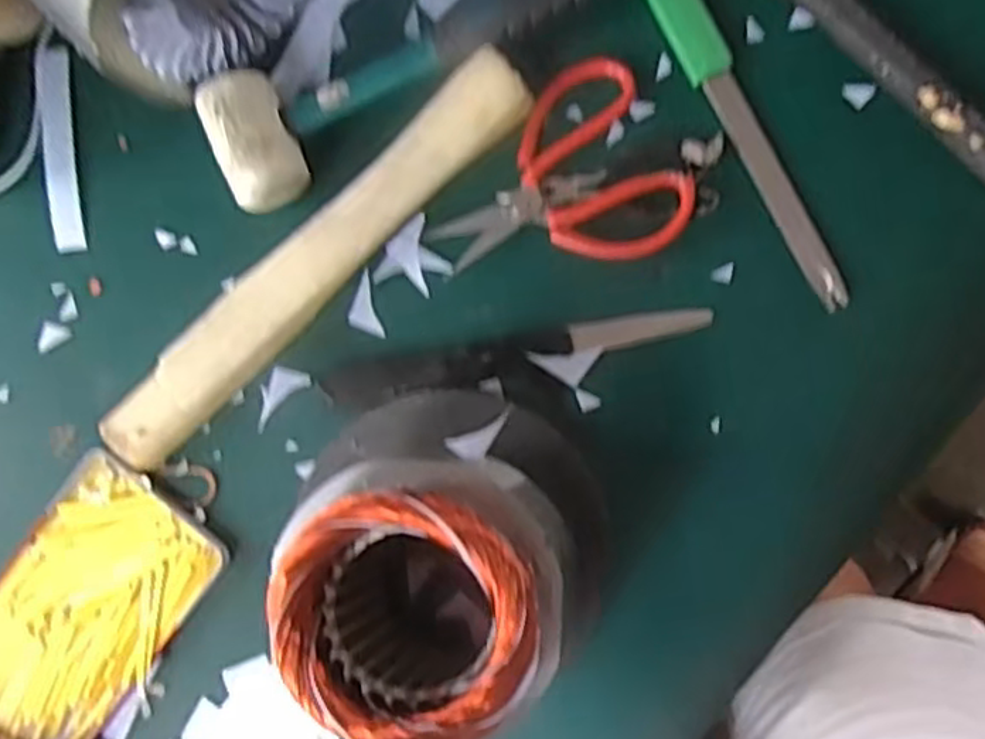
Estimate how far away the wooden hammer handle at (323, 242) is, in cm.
54.8
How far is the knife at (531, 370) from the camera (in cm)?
54.1
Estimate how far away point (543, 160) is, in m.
0.517
